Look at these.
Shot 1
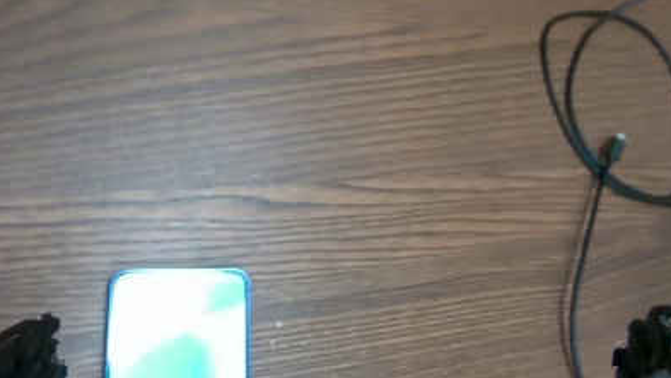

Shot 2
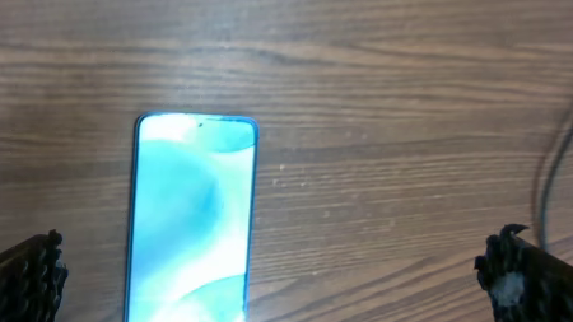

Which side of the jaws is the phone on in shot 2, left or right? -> left
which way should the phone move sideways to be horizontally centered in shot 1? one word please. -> right
